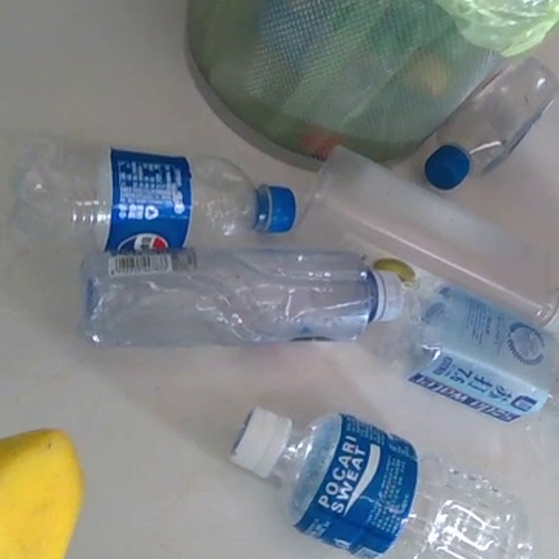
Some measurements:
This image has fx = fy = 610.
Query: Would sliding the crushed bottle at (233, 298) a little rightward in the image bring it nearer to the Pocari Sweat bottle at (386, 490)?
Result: Yes
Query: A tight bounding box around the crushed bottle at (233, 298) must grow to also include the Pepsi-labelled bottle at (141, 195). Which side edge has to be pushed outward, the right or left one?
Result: Left
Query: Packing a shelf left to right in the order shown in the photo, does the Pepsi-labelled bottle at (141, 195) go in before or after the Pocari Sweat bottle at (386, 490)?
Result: Before
